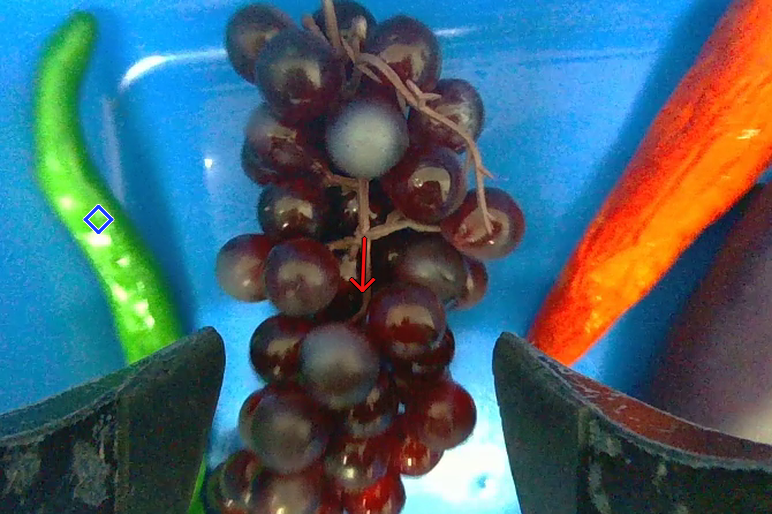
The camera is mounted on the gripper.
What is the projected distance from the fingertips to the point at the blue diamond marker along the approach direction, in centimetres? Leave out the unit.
2.8
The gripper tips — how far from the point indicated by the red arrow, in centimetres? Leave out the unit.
2.7
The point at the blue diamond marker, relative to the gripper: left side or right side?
left
